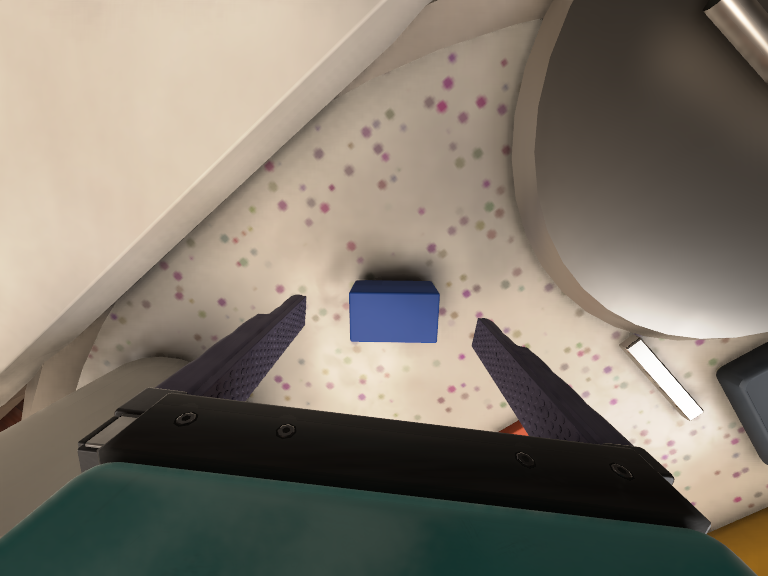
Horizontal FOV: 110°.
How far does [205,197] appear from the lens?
0.212 meters

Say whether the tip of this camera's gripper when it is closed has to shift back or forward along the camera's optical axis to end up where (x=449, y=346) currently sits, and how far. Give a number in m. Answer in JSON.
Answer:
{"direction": "forward", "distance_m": 0.074}

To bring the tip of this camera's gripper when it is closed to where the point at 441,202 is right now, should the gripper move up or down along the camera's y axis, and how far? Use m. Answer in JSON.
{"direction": "up", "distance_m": 0.103}

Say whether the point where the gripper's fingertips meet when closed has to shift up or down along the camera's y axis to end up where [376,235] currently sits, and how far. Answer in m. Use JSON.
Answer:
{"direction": "up", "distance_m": 0.075}

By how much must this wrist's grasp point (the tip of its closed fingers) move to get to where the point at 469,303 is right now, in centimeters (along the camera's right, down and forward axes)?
(8.0, -1.0, 6.2)

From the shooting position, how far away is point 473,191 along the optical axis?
0.796 feet

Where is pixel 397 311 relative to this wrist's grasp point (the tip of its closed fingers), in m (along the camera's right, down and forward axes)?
(0.006, -0.006, 0.018)

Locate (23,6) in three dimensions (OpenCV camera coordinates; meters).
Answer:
(-0.219, -0.171, 0.165)

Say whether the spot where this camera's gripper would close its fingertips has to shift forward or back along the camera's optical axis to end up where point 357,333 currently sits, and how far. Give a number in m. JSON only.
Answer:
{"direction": "forward", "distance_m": 0.024}

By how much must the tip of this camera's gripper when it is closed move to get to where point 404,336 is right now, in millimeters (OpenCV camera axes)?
(12, 16, 24)

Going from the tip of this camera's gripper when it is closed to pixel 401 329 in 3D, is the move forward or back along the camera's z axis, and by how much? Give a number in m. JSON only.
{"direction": "forward", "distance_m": 0.022}

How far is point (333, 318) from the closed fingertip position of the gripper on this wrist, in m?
0.089

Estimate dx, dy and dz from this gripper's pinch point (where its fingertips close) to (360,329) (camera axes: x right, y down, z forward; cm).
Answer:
(-2.5, 1.0, 2.3)

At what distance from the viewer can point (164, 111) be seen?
0.178 metres

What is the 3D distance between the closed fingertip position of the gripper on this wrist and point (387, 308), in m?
0.020

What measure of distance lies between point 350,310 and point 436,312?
0.071 meters

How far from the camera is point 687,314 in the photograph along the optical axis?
0.239m

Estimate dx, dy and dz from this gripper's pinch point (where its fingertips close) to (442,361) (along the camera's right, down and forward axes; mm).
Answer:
(57, 52, 79)

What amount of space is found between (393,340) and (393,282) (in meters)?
0.055
